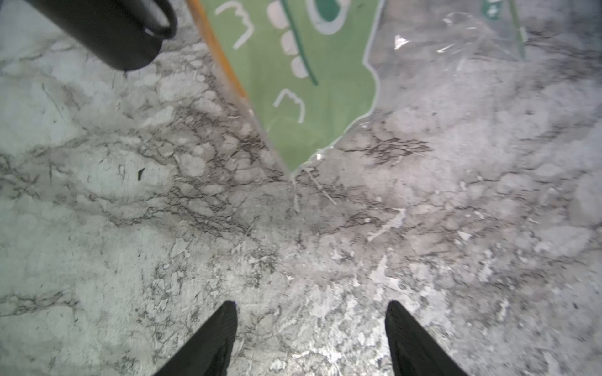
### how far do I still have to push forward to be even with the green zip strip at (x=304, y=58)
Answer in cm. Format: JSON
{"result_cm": 12.2}

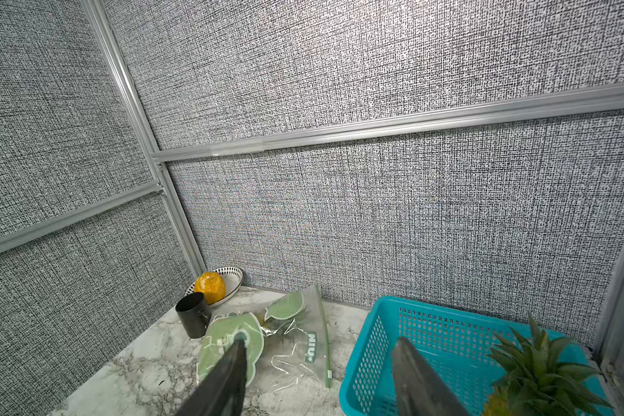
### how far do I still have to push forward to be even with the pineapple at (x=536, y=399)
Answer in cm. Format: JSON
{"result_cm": 10.4}

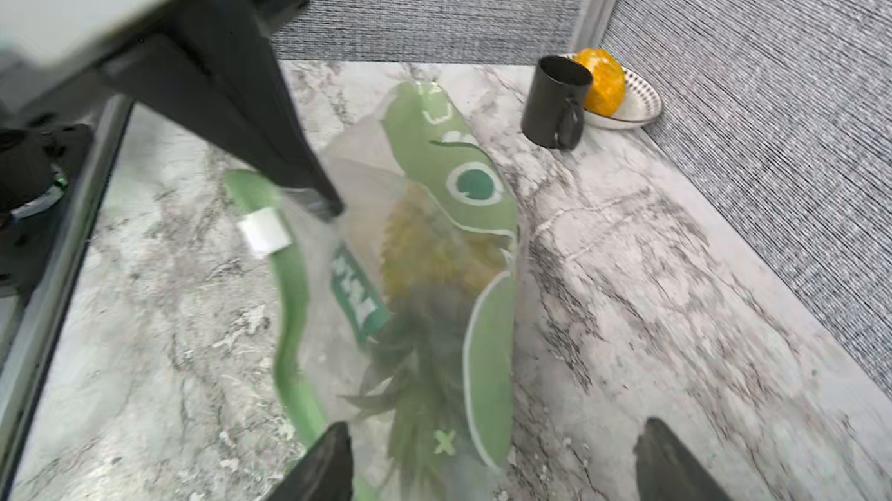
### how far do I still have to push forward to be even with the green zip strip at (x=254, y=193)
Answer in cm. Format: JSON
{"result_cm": 7.3}

